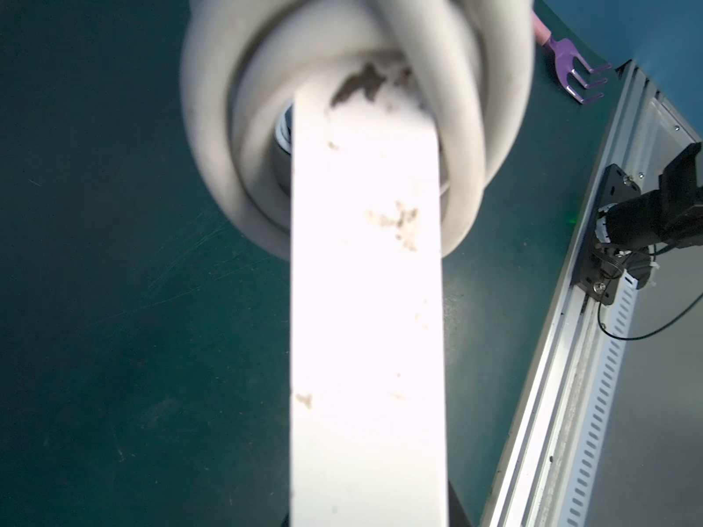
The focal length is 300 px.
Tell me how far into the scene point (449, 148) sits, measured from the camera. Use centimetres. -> 6.1 centimetres
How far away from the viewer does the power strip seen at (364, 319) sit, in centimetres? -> 5.3 centimetres
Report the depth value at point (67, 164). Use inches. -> 9.7 inches
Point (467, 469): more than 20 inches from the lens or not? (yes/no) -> no
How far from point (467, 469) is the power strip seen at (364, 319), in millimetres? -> 328 millimetres
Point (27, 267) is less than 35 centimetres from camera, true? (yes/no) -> yes
